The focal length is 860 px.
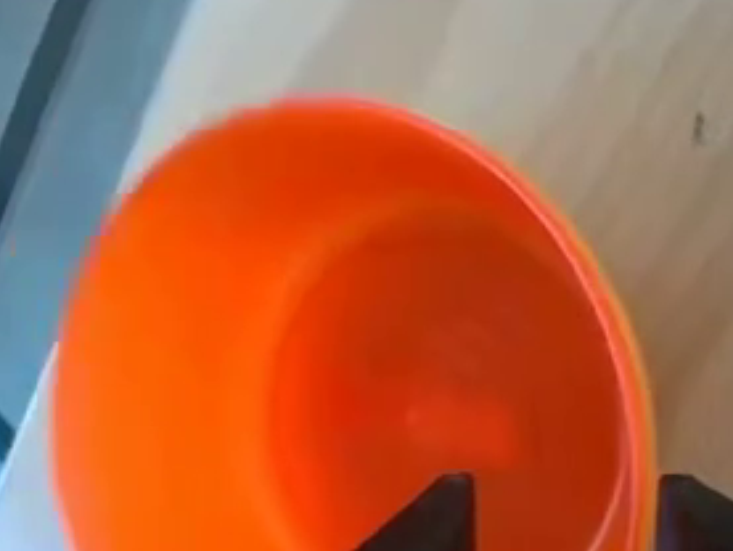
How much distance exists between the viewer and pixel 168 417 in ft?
0.544

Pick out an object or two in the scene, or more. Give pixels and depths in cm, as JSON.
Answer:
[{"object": "orange bowl", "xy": [340, 393], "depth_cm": 17.1}]

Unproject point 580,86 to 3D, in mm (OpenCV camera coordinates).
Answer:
(44, -38, 175)

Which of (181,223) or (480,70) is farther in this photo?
(480,70)

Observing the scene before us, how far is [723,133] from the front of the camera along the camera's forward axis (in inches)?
6.28

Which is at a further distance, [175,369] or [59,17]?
[59,17]

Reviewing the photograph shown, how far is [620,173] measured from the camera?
0.170 m

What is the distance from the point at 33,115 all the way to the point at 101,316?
58.65 inches

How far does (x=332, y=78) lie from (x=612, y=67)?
67mm

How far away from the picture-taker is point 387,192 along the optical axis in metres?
0.155

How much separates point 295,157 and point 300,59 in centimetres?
7.2

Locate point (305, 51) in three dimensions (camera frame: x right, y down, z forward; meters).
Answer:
(-0.013, -0.051, 0.209)

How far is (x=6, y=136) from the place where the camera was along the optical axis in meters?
1.574

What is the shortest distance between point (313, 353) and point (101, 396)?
0.128 ft

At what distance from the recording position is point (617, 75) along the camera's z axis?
17.0 cm

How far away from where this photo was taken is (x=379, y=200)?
0.156 m

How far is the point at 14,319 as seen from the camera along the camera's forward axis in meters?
1.570
